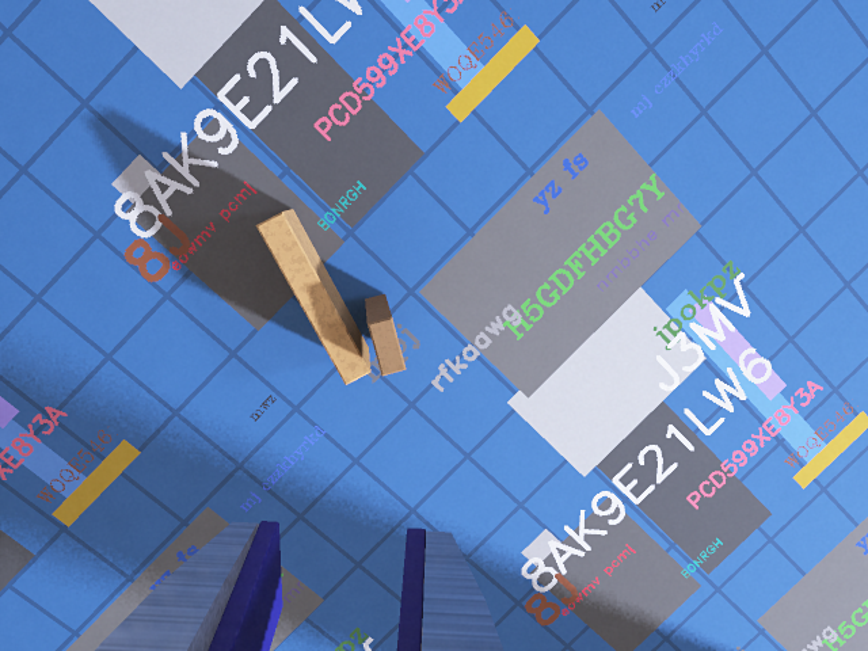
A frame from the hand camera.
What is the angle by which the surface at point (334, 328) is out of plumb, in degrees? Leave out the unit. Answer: 89
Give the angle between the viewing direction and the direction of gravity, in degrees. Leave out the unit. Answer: 13
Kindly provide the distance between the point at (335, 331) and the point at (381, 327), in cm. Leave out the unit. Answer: 2.5
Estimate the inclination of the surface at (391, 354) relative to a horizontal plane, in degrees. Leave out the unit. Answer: 0
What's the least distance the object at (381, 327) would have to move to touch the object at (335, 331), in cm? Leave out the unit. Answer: 0.5
